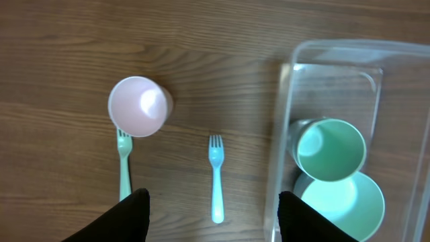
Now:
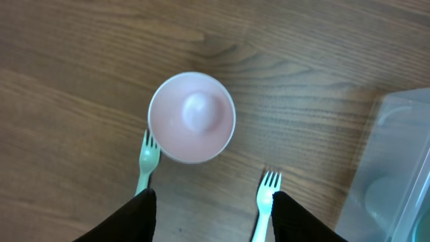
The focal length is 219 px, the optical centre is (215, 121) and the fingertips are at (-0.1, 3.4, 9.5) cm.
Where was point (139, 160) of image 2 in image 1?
[118, 149]
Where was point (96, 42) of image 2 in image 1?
[65, 67]
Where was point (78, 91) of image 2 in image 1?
[62, 106]
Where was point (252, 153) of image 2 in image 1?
[199, 126]
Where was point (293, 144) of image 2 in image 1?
[226, 113]
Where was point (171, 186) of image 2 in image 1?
[145, 162]
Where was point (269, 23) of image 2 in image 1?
[189, 28]
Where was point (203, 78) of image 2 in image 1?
[141, 79]
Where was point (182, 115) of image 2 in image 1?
[139, 108]
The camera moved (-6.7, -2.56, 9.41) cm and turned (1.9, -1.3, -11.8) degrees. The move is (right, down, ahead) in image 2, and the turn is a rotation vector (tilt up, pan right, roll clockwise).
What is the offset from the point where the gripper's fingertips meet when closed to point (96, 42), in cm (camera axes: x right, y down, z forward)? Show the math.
Match in image 1: (65, 67)
Lens distortion: small
Corrected for the turn = (65, 67) rotated by (-1.9, 1.3, 11.8) degrees = (87, 47)
Shift in x = 87 - 96 = -9 px, too small to triangulate
Depth by eye ≈ 27.2 cm
Right of the camera ≈ -15.0 cm
Down from the camera ≈ -10.0 cm
From the fingertips = (right, down, depth) - fingertips = (-15.0, -10.0, 27.2) - (-0.1, 3.4, 9.5) = (-14.9, -13.4, 17.7) cm
Between the fingers? no
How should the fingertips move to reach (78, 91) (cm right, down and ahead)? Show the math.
Match in image 1: (62, 106)
Lens distortion: small
Corrected for the turn = (62, 106) rotated by (-1.9, 1.3, 11.8) degrees = (75, 84)
Shift in y = 84 - 91 = -7 px, too small to triangulate
Depth by eye ≈ 27.9 cm
Right of the camera ≈ -17.6 cm
Down from the camera ≈ -4.0 cm
From the fingertips = (right, down, depth) - fingertips = (-17.6, -4.0, 27.9) - (-0.1, 3.4, 9.5) = (-17.5, -7.4, 18.4) cm
Between the fingers? no
